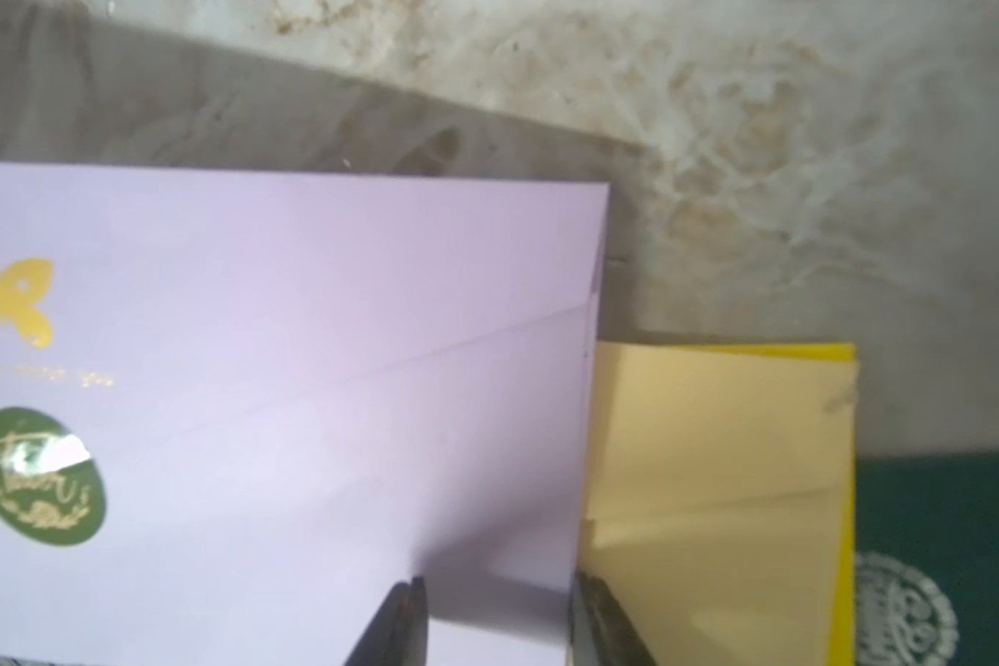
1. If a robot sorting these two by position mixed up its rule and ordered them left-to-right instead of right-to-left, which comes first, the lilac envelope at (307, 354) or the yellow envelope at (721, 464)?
the lilac envelope
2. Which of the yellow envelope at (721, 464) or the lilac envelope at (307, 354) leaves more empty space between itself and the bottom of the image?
the lilac envelope
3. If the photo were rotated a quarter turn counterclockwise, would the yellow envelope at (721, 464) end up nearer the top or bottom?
top
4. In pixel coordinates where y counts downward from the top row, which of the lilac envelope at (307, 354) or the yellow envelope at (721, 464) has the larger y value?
the yellow envelope
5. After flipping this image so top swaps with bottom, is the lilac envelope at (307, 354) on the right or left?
left
